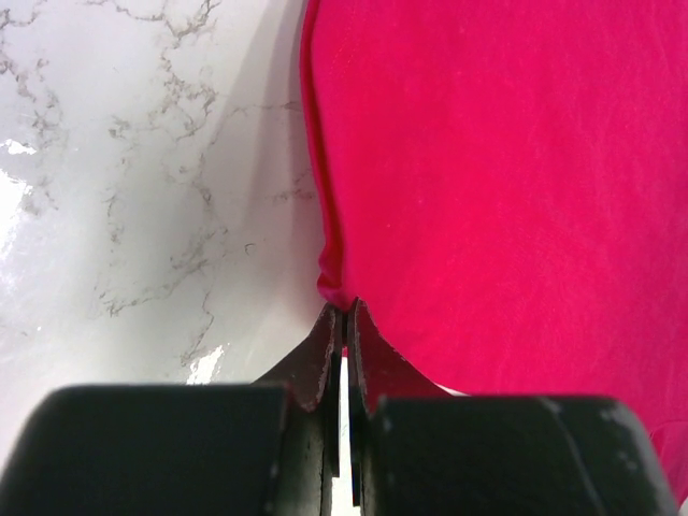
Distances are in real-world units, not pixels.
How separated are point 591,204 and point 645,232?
7.7 cm

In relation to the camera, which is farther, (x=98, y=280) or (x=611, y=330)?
(x=611, y=330)

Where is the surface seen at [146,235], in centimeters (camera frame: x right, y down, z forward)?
(-6.8, -0.8, 14.1)

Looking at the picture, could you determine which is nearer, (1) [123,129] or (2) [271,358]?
(1) [123,129]

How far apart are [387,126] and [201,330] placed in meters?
0.114

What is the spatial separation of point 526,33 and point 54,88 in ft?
0.696

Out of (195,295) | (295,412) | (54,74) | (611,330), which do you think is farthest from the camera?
(611,330)

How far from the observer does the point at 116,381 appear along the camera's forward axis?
0.144 metres

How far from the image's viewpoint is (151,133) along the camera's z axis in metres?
0.137

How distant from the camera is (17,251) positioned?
12.4 centimetres

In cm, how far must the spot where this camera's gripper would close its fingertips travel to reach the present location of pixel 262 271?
3.8

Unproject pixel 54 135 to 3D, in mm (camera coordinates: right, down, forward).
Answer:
(-88, -37, 124)

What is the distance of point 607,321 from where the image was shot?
11.95 inches

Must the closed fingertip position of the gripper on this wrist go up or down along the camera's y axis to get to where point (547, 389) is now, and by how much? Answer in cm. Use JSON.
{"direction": "down", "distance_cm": 6.7}

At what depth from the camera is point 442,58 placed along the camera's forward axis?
19.1 cm

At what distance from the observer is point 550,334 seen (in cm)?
27.0

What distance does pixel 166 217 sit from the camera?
143 mm

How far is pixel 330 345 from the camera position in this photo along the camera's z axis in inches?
3.98

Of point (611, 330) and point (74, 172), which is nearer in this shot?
point (74, 172)

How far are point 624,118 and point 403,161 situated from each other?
7.16 inches

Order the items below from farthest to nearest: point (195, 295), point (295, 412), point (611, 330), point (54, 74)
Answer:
1. point (611, 330)
2. point (195, 295)
3. point (54, 74)
4. point (295, 412)

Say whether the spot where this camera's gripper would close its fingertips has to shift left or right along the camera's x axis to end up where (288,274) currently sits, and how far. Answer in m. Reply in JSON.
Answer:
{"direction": "left", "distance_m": 0.023}

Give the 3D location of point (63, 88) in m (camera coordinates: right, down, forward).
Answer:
(-0.085, -0.050, 0.123)

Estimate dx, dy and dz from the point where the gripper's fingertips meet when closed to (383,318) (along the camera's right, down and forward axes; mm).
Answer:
(17, 9, 47)

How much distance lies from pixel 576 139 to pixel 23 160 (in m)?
0.268

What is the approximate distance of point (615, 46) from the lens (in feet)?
0.839

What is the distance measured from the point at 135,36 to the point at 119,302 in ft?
0.281
